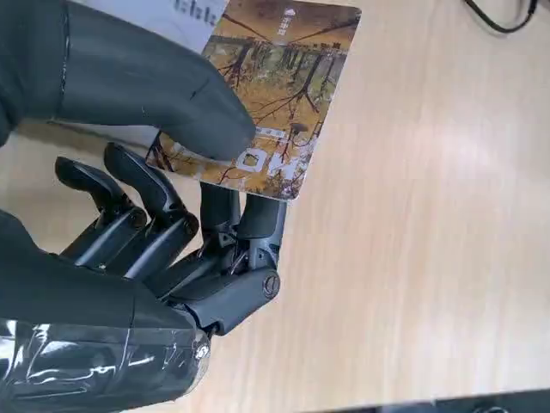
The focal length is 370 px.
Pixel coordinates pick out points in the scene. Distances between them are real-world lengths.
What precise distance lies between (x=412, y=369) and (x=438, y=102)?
224mm

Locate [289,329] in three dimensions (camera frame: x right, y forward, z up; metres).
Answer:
(0.009, 0.244, -0.081)

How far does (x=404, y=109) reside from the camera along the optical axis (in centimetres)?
31.0

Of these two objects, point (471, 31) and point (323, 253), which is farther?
point (471, 31)

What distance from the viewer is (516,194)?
0.389 m

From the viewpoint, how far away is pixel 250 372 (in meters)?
0.228

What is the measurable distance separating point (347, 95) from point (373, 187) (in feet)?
0.231

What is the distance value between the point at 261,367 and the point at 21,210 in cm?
16.3

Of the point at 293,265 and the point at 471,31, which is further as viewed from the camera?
the point at 471,31

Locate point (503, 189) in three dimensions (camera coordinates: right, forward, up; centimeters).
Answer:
(22.1, 37.8, 1.6)

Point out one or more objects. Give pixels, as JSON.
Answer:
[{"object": "card", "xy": [272, 95]}]

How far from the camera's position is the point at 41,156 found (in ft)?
0.567

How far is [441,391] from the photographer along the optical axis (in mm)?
324

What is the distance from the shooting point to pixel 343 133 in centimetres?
27.5

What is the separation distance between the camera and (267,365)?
0.235m

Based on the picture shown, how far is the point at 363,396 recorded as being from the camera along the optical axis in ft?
0.911

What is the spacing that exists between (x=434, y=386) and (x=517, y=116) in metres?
0.277
